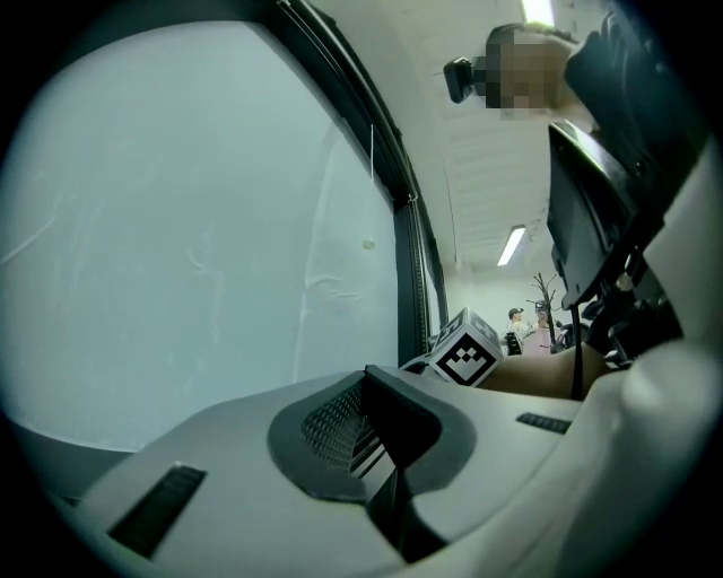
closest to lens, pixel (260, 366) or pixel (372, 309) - Pixel (260, 366)
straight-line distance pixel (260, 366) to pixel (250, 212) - 6 inches
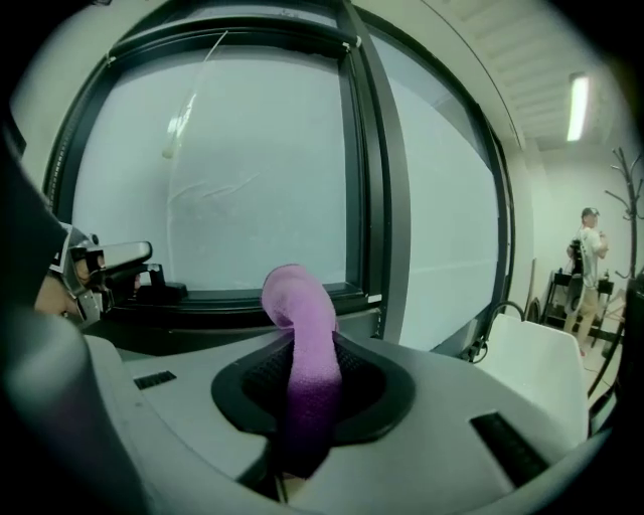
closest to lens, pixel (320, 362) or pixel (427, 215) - Pixel (320, 362)
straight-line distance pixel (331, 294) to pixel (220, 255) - 9 inches
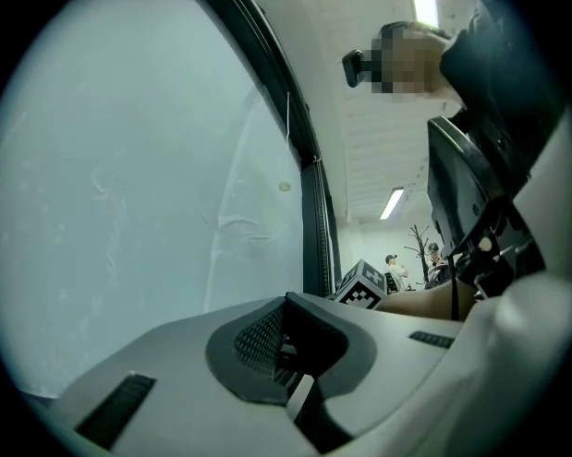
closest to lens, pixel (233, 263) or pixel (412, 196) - Pixel (233, 263)
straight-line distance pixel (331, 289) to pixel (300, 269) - 5 inches
